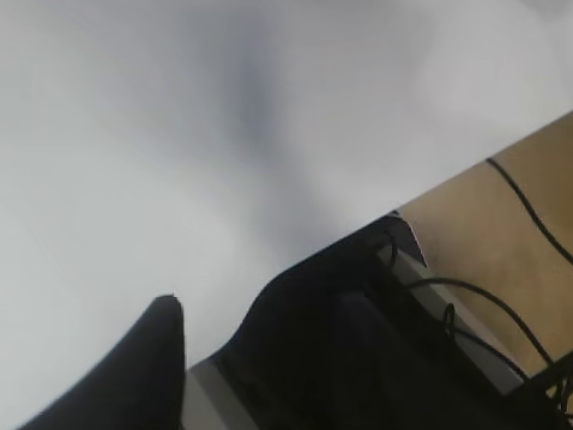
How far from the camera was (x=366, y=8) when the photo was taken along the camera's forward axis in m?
0.380

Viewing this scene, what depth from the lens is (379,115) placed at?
1.286 ft

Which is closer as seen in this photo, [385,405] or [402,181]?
[385,405]

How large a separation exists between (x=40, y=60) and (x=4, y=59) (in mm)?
19

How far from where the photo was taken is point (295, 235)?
1.266 ft

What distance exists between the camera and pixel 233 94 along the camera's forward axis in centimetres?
36.2

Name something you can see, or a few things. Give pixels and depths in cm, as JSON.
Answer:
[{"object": "wooden floor", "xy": [548, 201], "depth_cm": 128.5}]

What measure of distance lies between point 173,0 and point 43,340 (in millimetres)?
217

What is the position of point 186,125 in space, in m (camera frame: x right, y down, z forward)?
(-0.061, -0.055, 0.356)

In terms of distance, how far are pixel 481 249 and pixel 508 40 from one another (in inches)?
33.70

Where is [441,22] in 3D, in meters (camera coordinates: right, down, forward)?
(0.103, -0.129, 0.396)

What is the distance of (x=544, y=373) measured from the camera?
0.592 meters

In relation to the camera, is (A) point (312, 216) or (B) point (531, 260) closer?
(A) point (312, 216)

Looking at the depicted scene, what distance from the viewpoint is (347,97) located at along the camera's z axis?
38.4 cm

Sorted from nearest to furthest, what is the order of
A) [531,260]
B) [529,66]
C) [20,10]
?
[20,10] < [529,66] < [531,260]

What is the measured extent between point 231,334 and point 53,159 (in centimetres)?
15.6

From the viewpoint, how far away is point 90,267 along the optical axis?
0.350 meters

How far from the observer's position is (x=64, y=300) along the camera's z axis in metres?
0.348
